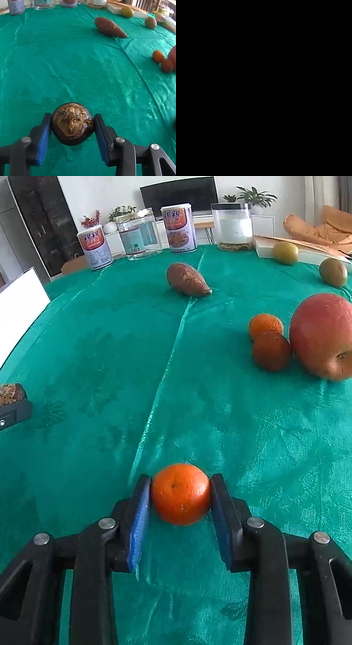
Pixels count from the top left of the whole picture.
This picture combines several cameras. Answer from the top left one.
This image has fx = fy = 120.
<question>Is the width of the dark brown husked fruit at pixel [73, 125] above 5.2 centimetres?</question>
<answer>Nope.</answer>
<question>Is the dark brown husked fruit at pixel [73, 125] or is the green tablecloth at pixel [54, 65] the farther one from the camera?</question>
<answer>The green tablecloth.</answer>
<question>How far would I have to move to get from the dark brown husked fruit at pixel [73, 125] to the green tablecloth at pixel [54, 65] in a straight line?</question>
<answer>12.6 centimetres.</answer>
